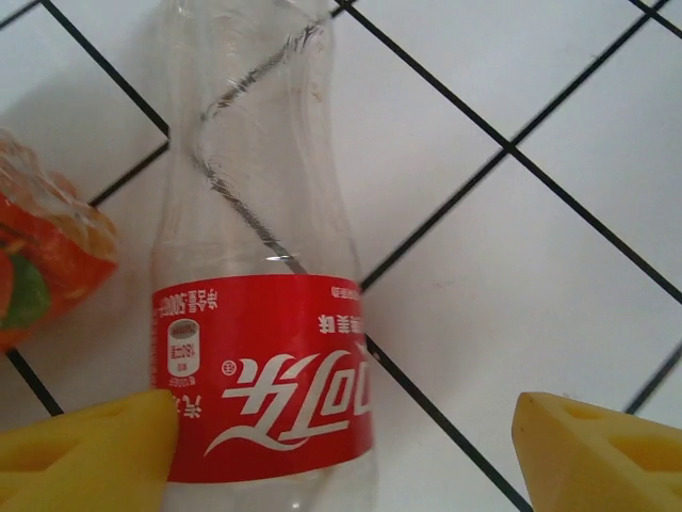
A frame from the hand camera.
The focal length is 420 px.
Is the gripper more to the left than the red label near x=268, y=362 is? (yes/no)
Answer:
no
